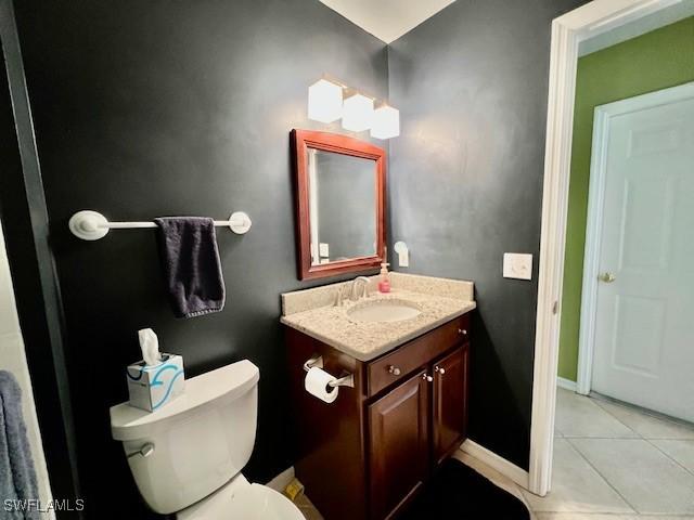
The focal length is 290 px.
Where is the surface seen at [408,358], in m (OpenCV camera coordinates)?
(0.25, 0.39, 1.15)

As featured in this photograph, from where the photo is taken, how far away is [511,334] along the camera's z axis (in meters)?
1.40

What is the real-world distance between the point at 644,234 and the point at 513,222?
1.19 meters

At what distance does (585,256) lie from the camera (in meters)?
2.02

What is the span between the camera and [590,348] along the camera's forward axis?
209 centimetres

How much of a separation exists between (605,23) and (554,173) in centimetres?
55

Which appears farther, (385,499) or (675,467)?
(675,467)

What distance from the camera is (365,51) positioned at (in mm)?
1640

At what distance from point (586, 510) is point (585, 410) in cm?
89

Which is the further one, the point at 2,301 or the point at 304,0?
the point at 304,0

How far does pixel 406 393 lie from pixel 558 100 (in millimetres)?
1346

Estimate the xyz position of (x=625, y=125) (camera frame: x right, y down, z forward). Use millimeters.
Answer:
(1789, -868, 1836)

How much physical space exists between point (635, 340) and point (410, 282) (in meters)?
1.58

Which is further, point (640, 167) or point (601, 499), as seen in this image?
point (640, 167)

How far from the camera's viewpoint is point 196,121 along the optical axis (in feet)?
3.59

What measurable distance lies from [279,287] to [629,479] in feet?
6.51

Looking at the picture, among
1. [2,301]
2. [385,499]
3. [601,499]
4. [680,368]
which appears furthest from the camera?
[680,368]

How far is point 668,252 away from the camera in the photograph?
174cm

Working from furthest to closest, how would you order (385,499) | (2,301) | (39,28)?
(385,499) → (39,28) → (2,301)

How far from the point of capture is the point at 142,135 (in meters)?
0.99

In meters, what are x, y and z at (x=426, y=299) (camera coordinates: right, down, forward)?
(0.45, 0.22, 1.60)

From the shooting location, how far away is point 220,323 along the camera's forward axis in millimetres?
1191

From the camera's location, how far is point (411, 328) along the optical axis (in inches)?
45.0
